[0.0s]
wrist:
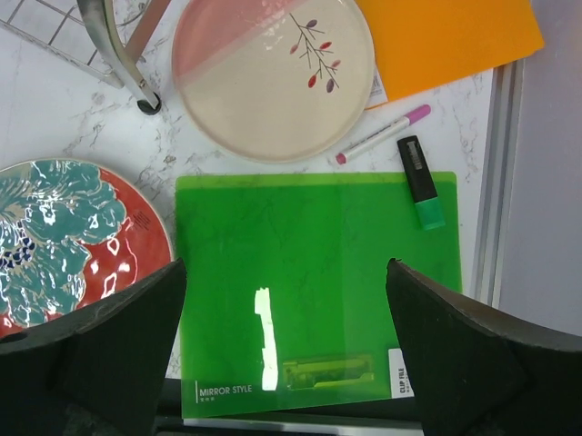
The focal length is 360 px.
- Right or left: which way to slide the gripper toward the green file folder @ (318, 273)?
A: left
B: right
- B
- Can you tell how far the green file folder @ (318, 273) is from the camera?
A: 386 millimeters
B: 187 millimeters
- A
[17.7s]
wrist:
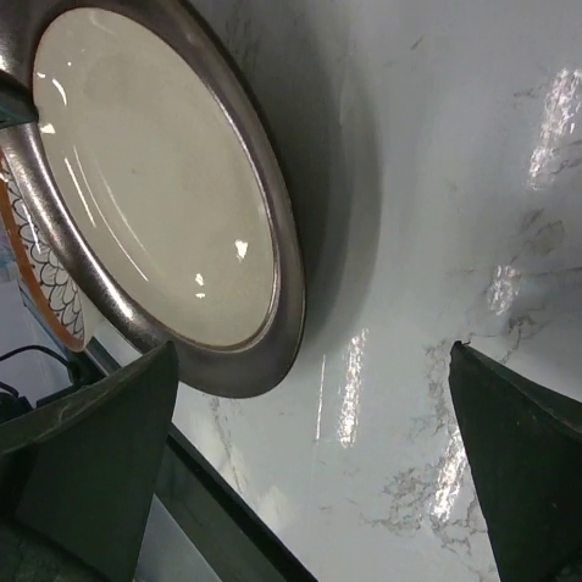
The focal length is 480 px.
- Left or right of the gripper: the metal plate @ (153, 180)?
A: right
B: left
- B
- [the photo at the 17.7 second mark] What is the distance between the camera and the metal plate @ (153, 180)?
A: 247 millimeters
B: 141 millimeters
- A
